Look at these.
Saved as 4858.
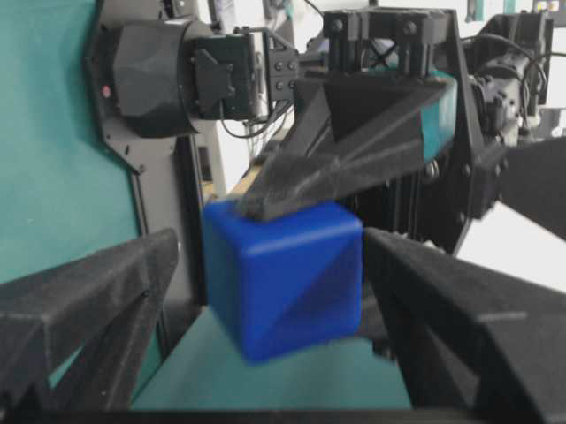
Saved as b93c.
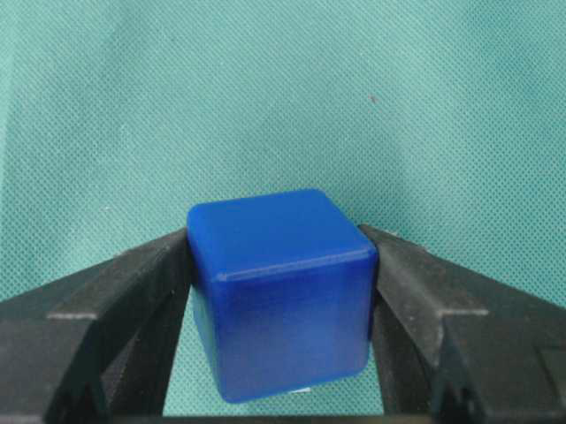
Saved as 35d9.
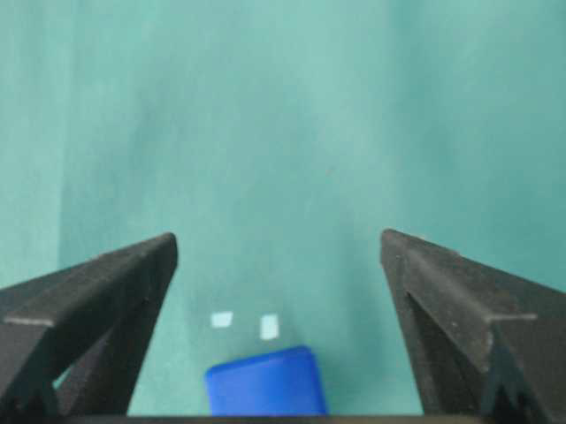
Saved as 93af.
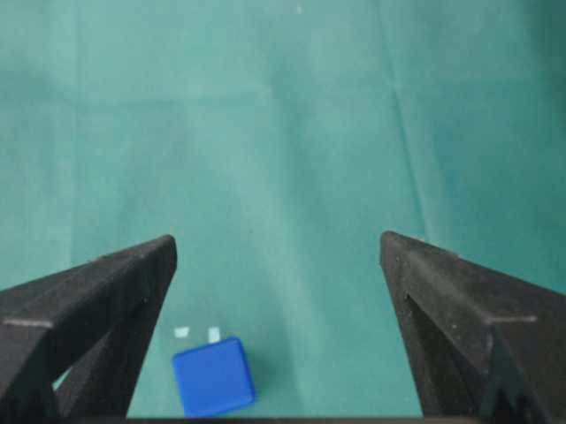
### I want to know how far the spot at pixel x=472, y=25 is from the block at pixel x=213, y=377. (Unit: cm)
32.2 cm

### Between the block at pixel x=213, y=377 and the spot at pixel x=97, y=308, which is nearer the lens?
The spot at pixel x=97, y=308, it seems.

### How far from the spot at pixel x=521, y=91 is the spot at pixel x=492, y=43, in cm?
Approximately 4.4 cm.

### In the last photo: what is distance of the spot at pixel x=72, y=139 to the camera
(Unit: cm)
The depth is 39.6 cm.

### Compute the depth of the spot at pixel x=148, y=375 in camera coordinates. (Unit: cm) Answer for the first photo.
70.6 cm, roughly.

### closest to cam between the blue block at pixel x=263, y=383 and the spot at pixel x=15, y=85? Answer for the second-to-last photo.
The blue block at pixel x=263, y=383.

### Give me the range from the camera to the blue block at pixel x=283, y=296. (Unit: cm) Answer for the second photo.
Close to 12.7 cm.

